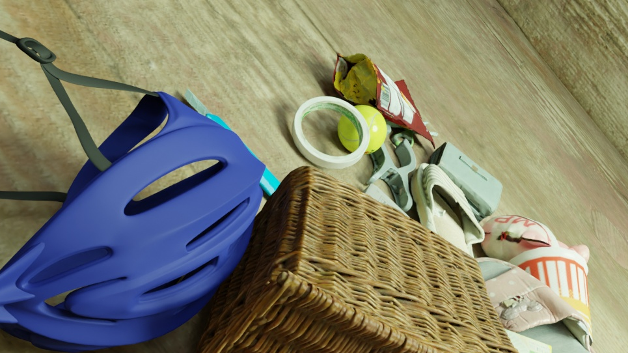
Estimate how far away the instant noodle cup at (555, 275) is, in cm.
84.0
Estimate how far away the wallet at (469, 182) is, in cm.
98.6
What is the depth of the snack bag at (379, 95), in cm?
91.7
